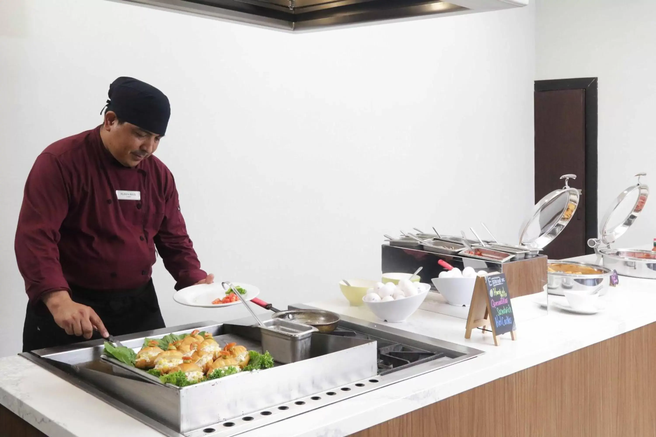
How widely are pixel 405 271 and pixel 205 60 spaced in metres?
1.86

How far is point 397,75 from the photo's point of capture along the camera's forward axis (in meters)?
4.72

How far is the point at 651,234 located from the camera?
16.5 ft

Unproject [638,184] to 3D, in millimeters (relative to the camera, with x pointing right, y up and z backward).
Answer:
(1514, 163, -3084)

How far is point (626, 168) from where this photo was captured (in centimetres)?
522

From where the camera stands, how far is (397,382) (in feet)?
4.72

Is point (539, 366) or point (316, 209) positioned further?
point (316, 209)

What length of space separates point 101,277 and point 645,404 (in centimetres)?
190

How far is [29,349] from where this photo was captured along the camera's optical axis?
2.16 m

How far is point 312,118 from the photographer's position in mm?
4164

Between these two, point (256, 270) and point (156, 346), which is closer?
point (156, 346)

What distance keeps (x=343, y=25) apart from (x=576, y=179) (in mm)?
4056

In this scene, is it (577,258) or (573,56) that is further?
(573,56)

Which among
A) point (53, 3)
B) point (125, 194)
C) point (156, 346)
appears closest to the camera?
point (156, 346)

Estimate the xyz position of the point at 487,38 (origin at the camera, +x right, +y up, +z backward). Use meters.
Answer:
(1.36, 1.54, -5.42)

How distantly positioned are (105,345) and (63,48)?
202cm

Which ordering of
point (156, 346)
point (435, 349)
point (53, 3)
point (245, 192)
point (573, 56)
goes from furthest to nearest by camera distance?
point (573, 56), point (245, 192), point (53, 3), point (435, 349), point (156, 346)

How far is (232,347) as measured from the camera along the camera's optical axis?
1451 mm

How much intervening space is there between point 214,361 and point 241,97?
262cm

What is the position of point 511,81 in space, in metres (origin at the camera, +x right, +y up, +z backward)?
(1.64, 1.23, -5.66)

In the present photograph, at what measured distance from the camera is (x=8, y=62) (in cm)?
285

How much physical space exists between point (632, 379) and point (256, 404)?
1.43 m

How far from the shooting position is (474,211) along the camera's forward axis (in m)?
5.44
